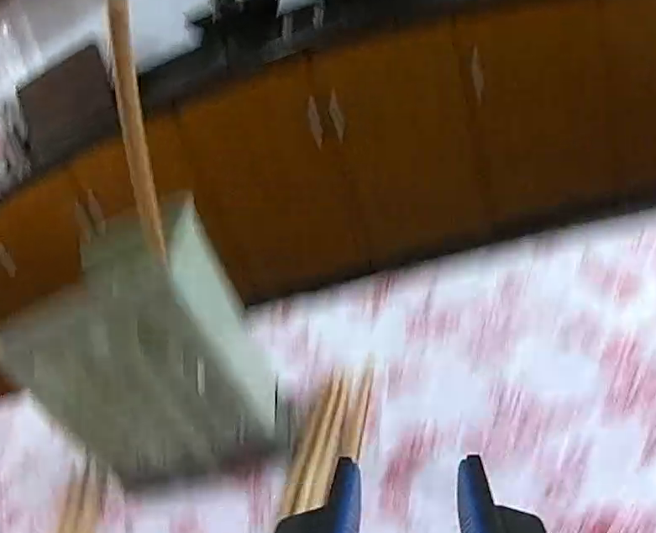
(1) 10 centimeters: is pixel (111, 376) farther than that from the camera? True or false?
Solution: True
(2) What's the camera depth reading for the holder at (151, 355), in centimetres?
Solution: 24 centimeters
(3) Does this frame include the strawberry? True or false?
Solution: False
